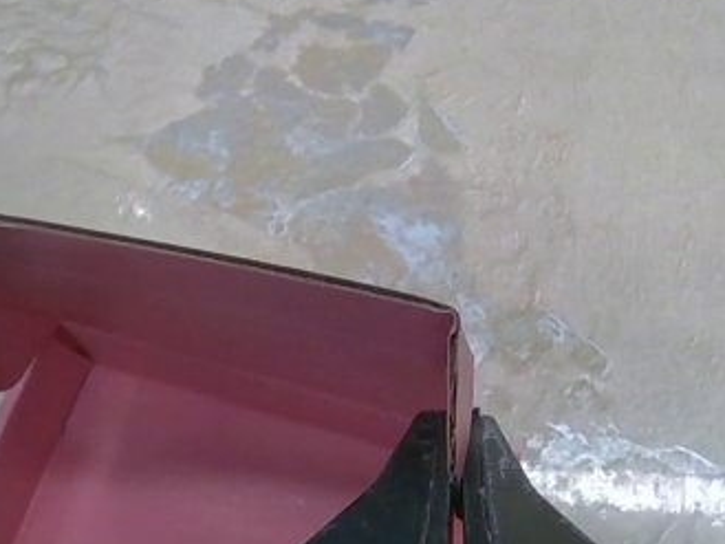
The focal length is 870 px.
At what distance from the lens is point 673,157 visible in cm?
24.5

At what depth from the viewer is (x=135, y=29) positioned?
0.298m

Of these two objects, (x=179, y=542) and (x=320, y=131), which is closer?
(x=179, y=542)

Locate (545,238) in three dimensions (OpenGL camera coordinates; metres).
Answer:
(0.052, 0.009, -0.242)

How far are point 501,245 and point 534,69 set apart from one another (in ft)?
0.195

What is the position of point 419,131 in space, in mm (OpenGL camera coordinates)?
(18, 42, -264)

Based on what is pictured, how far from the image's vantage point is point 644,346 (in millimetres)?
225

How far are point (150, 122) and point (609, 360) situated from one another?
0.522 feet

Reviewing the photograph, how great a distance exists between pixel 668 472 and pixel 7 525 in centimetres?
17.7

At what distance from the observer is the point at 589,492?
0.213 metres

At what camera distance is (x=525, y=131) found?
0.843ft

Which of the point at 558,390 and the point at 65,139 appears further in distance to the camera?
the point at 65,139

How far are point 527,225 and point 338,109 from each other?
2.77 inches

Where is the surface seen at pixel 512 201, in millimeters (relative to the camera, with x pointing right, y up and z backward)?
(43, 20, -249)

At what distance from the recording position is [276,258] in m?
0.257

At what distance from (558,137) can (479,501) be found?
0.173m

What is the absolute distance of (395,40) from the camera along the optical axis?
27.8cm

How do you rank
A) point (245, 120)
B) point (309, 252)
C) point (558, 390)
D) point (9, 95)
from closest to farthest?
point (558, 390) → point (309, 252) → point (245, 120) → point (9, 95)

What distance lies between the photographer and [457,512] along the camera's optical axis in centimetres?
10.1

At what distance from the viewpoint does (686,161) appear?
0.798ft

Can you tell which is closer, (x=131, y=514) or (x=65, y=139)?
(x=131, y=514)

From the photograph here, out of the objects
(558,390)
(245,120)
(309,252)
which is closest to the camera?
(558,390)

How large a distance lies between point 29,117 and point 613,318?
194mm
